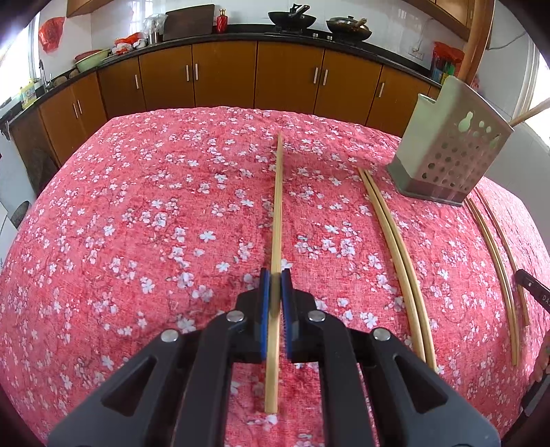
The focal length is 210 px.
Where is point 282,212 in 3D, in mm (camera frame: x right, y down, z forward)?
(6, -9, 164)

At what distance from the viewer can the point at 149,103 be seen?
105.4 cm

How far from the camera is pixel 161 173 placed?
183 mm

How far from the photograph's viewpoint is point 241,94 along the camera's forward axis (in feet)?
3.577

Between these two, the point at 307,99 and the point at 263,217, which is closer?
the point at 263,217

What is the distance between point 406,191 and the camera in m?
0.200

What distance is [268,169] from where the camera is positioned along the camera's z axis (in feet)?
0.656

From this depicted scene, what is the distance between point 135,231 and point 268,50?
1.214 m

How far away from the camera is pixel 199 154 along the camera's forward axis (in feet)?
0.673

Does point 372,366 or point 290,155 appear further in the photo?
point 290,155

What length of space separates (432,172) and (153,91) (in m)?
1.483

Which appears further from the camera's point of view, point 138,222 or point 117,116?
point 117,116

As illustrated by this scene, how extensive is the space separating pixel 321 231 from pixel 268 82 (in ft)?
3.976

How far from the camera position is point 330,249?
148 mm

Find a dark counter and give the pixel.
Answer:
(240, 35)

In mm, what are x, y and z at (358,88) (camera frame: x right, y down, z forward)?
(519, -839, 1031)

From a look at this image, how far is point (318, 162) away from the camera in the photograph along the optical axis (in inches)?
8.44

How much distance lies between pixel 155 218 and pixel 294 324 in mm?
135
